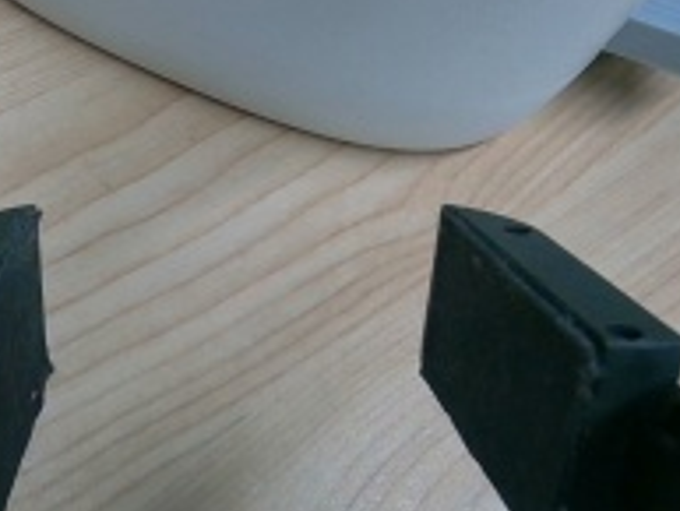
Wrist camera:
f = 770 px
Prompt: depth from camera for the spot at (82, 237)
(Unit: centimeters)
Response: 15.3 cm

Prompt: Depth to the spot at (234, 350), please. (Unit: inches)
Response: 6.0 in

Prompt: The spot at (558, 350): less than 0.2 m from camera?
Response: Yes

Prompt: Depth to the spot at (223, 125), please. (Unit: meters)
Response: 0.178 m

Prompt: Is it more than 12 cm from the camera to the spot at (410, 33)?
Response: Yes

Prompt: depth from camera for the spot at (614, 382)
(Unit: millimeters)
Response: 81 mm

